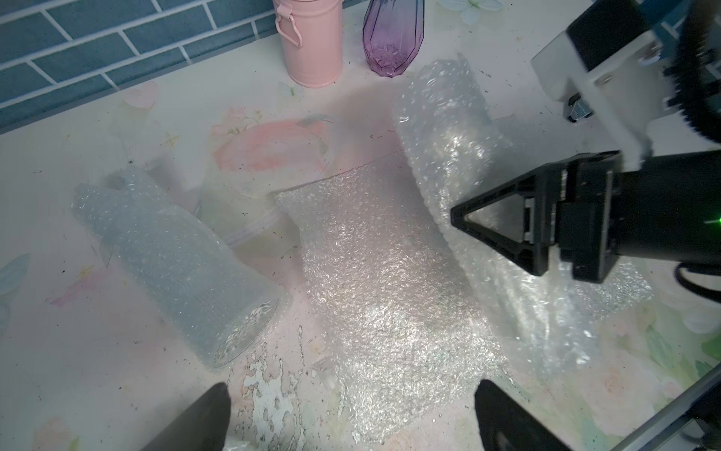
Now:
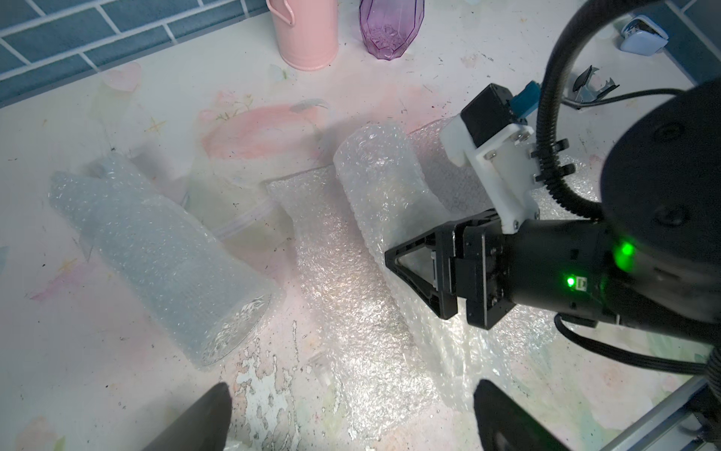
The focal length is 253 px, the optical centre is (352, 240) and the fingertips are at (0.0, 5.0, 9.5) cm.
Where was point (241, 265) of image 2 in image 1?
[250, 271]
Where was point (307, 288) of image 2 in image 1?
[312, 293]
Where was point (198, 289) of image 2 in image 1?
[211, 293]
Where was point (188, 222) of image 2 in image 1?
[201, 230]
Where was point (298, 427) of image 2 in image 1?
[303, 429]
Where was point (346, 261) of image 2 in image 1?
[350, 268]
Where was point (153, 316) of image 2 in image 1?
[167, 319]
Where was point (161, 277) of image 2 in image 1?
[176, 282]
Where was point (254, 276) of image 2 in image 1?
[262, 281]
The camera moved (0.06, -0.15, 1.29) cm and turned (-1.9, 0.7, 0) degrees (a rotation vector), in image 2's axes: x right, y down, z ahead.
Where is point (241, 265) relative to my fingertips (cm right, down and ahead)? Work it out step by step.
In image 1: (250, 271)
Lens distortion: small
With the camera's turn undone = (250, 271) rotated by (1.9, -0.7, 0) degrees = (247, 263)
Parallax in x = 247 − 241 = 6 px, too small to triangulate
Depth ≈ 24.5 cm
Right of the camera ≈ -10.8 cm
Down from the camera ≈ 2.2 cm
Offset = (right, down, depth) − fingertips = (-10.8, 2.2, 24.5) − (0.0, 5.0, 9.5) = (-10.8, -2.8, 15.0) cm
If I closed now, would that point be between the fingertips? no
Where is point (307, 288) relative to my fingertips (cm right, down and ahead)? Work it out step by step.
In image 1: (312, 293)
Lens distortion: small
With the camera's turn undone = (312, 293) rotated by (1.9, -0.7, 0) degrees = (309, 284)
Parallax in y = 284 − 288 = -4 px, too small to triangulate
Depth ≈ 30.6 cm
Right of the camera ≈ -5.5 cm
Down from the camera ≈ 5.4 cm
Offset = (right, down, depth) − fingertips = (-5.5, 5.4, 30.6) − (0.0, 5.0, 9.5) = (-5.5, 0.4, 21.1) cm
If I closed now, would that point be between the fingertips? no
